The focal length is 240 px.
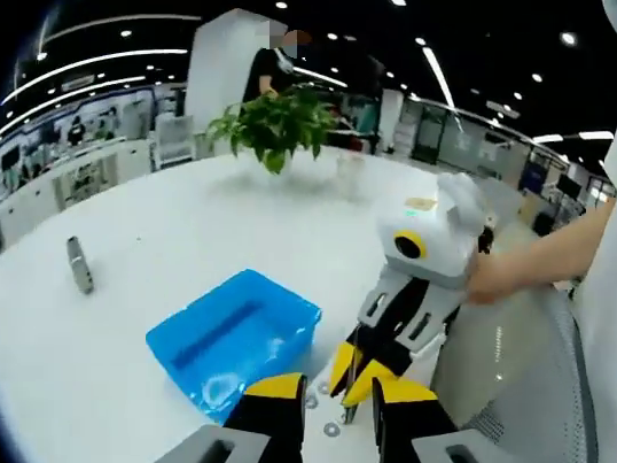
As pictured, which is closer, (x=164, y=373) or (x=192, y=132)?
(x=164, y=373)

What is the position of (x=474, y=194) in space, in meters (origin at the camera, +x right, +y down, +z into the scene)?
(0.113, -0.029, 0.139)

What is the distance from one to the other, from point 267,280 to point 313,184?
0.596m

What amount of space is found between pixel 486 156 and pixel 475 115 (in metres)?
0.991

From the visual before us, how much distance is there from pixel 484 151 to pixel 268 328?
5.848 metres

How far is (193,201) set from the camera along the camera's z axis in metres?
0.631

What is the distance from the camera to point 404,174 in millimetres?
1273

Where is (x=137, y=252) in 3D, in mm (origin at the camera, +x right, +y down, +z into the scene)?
(-352, 29, 402)

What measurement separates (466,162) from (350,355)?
5.806 meters

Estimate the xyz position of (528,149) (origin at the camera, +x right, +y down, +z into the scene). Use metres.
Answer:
(4.684, -2.033, 3.477)

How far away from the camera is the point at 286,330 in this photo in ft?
0.938

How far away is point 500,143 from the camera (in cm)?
386.9

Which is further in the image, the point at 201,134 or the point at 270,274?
the point at 201,134

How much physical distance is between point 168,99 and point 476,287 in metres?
5.452

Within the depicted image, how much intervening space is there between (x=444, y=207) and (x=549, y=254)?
0.533 feet

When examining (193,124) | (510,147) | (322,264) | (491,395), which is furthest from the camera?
(510,147)

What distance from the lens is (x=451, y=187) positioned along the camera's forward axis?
5.93 inches

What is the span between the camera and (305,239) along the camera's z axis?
49.9 centimetres

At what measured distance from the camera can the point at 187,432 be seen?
0.500 ft

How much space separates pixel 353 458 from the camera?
14.6 centimetres

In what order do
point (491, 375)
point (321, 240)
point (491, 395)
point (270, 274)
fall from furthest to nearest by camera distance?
point (321, 240) > point (270, 274) > point (491, 375) > point (491, 395)

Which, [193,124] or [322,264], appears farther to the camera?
[193,124]

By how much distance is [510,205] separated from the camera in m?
0.962
